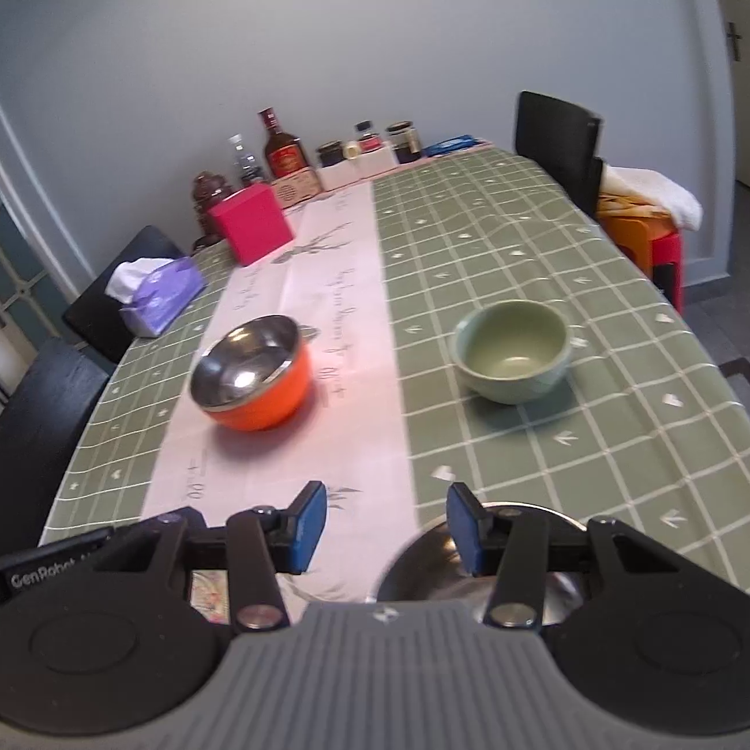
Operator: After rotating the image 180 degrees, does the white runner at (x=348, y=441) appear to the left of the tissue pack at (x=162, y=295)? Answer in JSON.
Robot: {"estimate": "yes"}
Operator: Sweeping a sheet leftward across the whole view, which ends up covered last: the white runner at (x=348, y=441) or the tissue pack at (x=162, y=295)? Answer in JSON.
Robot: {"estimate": "the tissue pack"}
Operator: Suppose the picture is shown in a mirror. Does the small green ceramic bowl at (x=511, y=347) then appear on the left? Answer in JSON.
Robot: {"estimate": "yes"}
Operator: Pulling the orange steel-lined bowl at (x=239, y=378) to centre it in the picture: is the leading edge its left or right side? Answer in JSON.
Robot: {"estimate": "right"}
